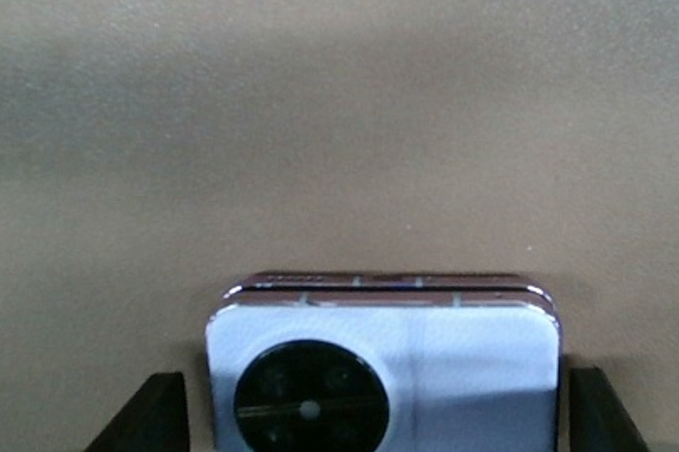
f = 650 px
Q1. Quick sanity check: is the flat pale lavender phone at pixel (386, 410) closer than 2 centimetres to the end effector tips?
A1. no

